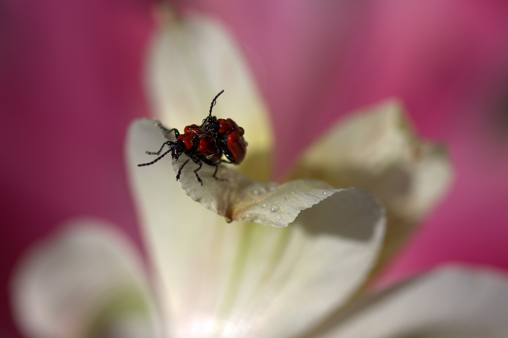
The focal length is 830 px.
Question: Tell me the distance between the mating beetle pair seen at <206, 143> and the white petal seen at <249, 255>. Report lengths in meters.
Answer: around 0.015 meters

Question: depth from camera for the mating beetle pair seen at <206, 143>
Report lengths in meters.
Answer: around 0.078 meters

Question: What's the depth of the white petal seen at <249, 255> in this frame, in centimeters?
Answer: around 8.6 centimeters

